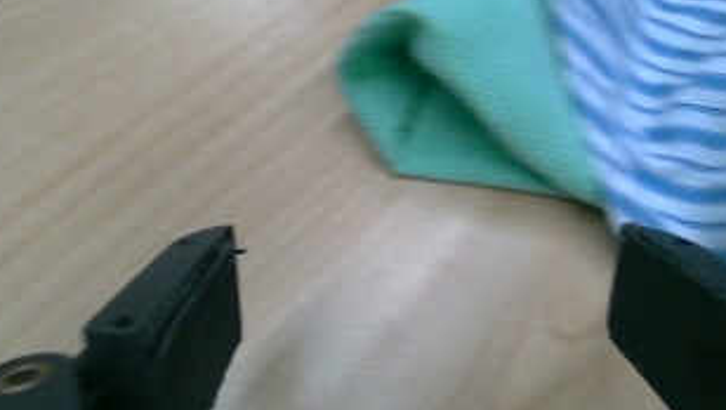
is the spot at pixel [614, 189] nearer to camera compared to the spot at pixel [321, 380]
no
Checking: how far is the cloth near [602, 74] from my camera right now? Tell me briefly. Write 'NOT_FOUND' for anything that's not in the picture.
Looks like 16.4 cm.
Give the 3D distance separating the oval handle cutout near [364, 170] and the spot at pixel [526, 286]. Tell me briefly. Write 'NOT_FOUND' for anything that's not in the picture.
NOT_FOUND
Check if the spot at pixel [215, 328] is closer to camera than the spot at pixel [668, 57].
yes
